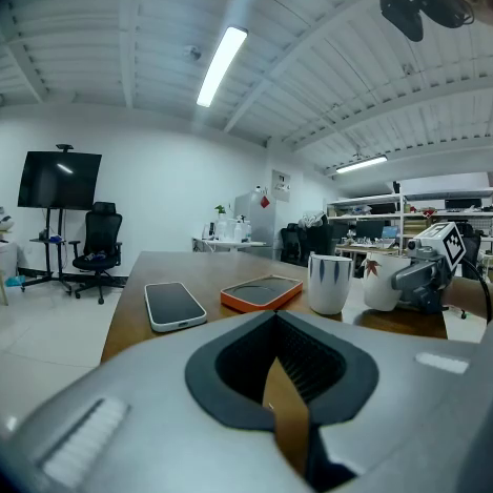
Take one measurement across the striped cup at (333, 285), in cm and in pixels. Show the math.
Actual size: about 7.2 cm
Endpoints: (307, 282), (349, 288)
Size in pixels = sqrt((349 - 307)^2 + (288 - 282)^2) = 42 px
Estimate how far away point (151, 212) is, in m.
2.050
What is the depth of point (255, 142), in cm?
308.6
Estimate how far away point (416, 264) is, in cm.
20.7
